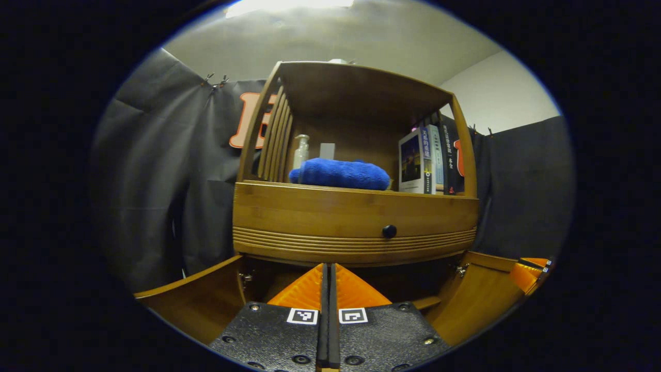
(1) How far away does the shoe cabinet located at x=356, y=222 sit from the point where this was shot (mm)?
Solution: Its depth is about 257 mm.
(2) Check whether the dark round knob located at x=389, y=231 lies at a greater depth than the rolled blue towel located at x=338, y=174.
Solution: no
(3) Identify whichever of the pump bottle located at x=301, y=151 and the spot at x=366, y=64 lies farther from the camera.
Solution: The spot at x=366, y=64 is more distant.
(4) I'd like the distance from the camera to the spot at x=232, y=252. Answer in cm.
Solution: It's 55.6 cm away.
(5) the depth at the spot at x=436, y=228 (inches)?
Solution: Depth: 10.5 in.
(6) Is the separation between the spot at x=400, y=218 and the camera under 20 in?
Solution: yes
